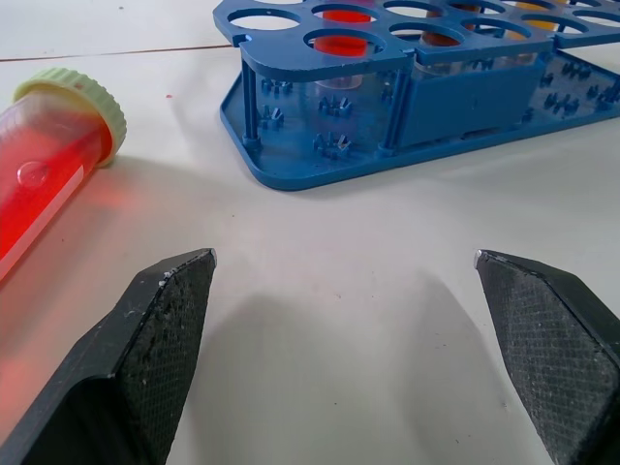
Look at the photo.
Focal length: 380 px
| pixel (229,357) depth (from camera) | 9.5 centimeters. |
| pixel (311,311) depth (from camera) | 10.7 centimeters. |
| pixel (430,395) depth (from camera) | 9.1 centimeters. |
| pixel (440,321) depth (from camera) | 10.6 centimeters. |
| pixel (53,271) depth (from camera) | 11.2 centimeters. |
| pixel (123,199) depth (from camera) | 13.6 centimeters. |
